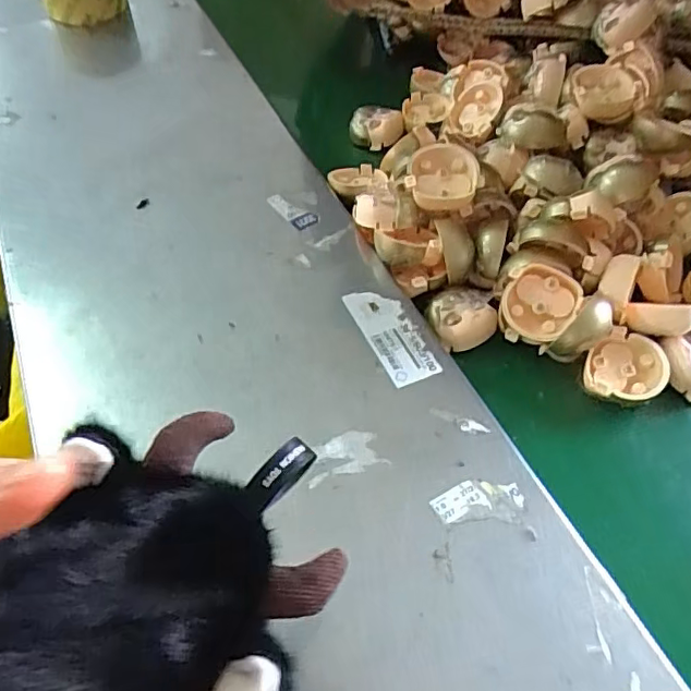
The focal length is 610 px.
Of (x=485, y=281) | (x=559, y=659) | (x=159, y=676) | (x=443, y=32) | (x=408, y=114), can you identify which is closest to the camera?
(x=159, y=676)

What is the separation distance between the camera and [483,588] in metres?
0.291

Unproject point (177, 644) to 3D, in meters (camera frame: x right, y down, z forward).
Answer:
(-0.045, 0.080, 0.164)

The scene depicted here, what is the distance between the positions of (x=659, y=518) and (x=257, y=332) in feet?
0.841

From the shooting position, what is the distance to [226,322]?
392 mm

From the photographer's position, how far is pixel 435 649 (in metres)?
0.275

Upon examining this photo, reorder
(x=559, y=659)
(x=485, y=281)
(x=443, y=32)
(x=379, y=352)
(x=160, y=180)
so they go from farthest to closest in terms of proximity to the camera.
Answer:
(x=443, y=32) > (x=160, y=180) > (x=485, y=281) > (x=379, y=352) > (x=559, y=659)

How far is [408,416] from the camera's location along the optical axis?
34.9 centimetres

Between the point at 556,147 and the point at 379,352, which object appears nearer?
the point at 379,352

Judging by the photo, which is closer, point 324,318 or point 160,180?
point 324,318

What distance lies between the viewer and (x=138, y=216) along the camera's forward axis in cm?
45.9

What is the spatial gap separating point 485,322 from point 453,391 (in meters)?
0.071

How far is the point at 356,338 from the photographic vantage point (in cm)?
38.6

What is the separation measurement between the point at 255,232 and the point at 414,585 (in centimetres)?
26.6

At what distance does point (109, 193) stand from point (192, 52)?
0.686 ft

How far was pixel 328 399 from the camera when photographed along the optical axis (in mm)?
354

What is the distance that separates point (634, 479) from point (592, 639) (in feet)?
0.372

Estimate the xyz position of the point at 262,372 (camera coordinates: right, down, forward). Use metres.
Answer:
(-0.049, 0.016, 0.365)

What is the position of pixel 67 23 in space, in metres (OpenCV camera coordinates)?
(-0.286, -0.331, 0.632)

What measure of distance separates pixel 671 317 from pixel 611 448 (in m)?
0.093

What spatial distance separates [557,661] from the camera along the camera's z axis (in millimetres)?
272

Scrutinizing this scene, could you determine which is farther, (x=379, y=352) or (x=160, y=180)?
(x=160, y=180)

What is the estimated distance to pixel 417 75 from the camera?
23.22 inches
